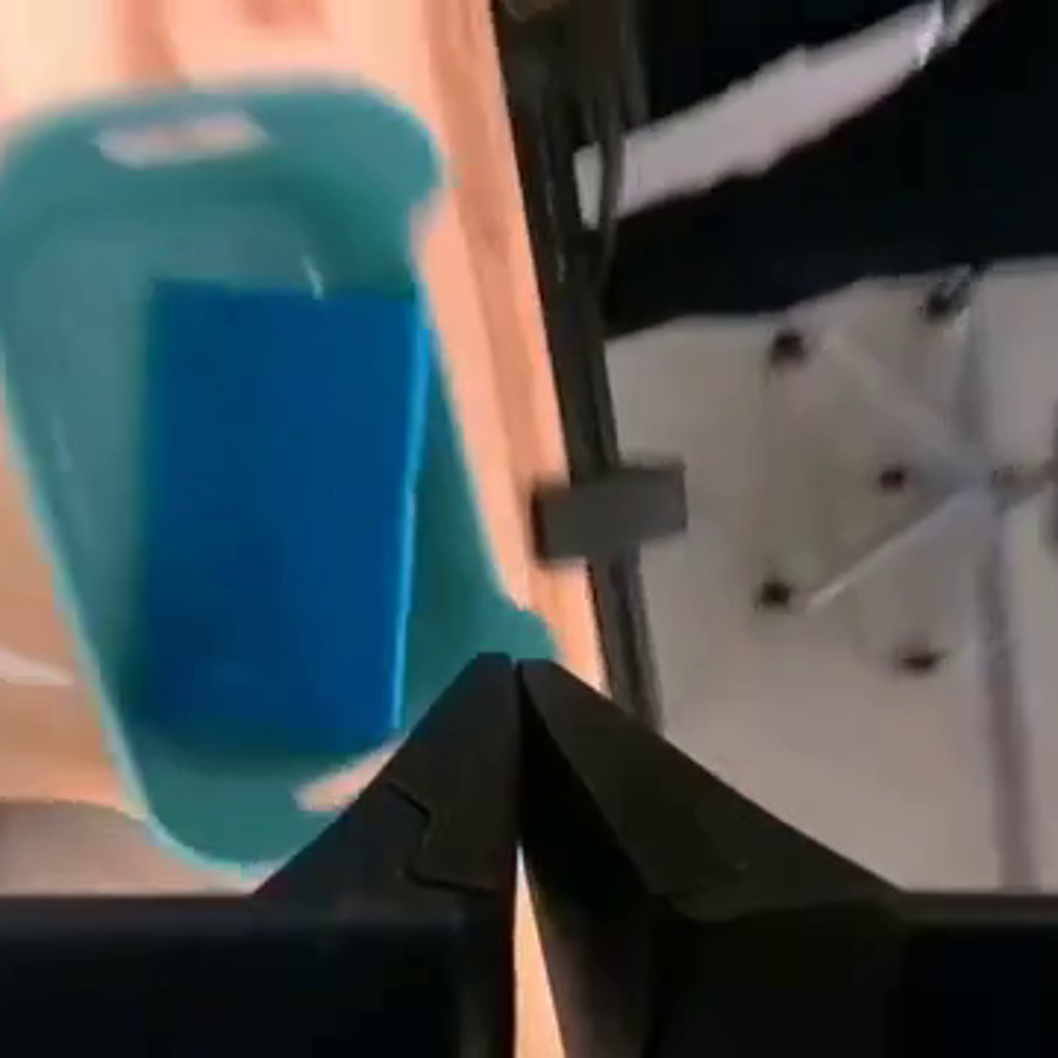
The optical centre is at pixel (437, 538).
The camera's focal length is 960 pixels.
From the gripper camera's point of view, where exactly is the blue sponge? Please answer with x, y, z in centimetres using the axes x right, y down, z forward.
(-3.9, -0.8, 23.0)
